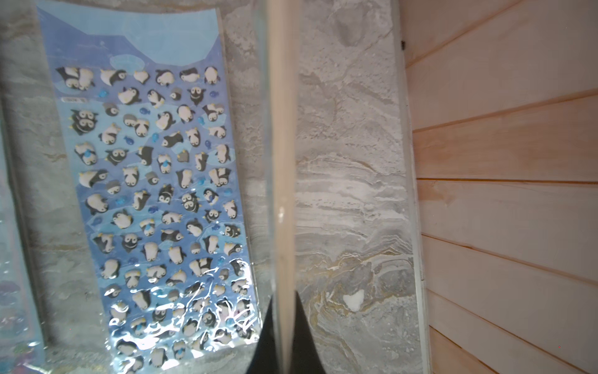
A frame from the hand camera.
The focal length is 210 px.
<question>How far away does the spot at 172,136 sit from the point where this was shot?</question>
<answer>approximately 14.1 centimeters</answer>
<question>Can you tell me whether the spot at 174,54 or the spot at 248,293 is closer to the camera?</question>
<answer>the spot at 174,54</answer>
<question>In this picture, how far from the camera is the spot at 214,35?</question>
<answer>approximately 14.5 centimeters</answer>
<question>In the actual world, the spot at 214,35 is how far from the spot at 248,293?</question>
<answer>approximately 17.6 centimeters</answer>
<question>What's the camera's distance to the spot at 177,203?</question>
<answer>approximately 14.4 centimeters</answer>
<question>Depth to the spot at 346,343, please.</question>
<answer>approximately 18.6 centimeters</answer>
<question>depth of the spot at 122,263</question>
<answer>approximately 13.6 centimeters</answer>
